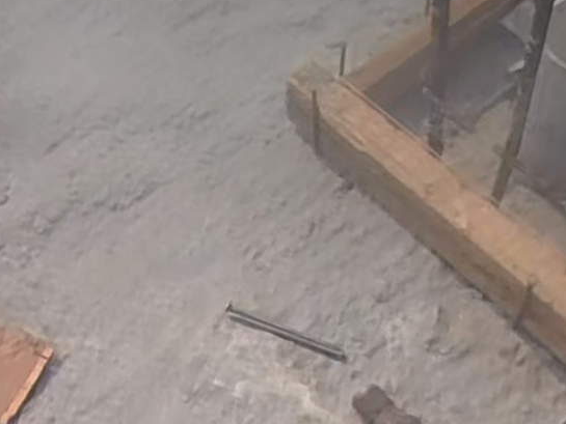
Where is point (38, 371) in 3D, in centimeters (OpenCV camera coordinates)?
(-20.7, 13.5, 67.3)

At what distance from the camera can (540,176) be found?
0.661 metres

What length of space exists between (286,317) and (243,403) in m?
0.079

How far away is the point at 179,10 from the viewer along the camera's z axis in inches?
34.77

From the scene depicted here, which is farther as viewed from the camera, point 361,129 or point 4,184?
point 4,184

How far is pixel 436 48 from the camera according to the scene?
1.966 ft

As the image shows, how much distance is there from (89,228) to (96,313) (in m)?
0.089

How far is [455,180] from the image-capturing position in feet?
2.093

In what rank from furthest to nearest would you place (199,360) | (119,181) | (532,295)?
(119,181)
(199,360)
(532,295)

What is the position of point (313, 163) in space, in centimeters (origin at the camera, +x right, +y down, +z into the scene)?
(2.9, -4.7, 74.2)

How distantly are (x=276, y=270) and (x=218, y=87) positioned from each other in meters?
0.232

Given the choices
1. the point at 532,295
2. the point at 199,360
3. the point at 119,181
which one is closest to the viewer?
the point at 532,295

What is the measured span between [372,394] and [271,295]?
5.07 inches

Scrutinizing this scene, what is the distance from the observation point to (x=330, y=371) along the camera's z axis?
2.086ft

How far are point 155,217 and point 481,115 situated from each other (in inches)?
13.33

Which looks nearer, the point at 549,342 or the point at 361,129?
the point at 549,342

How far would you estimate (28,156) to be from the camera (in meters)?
0.803

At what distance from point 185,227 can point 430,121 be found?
0.246m

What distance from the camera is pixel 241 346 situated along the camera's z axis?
654 mm

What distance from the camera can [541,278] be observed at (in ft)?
1.907

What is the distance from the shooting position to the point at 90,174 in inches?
30.58

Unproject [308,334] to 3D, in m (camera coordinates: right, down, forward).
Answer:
(0.022, 0.103, 0.655)

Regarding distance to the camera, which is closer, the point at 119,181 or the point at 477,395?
the point at 477,395
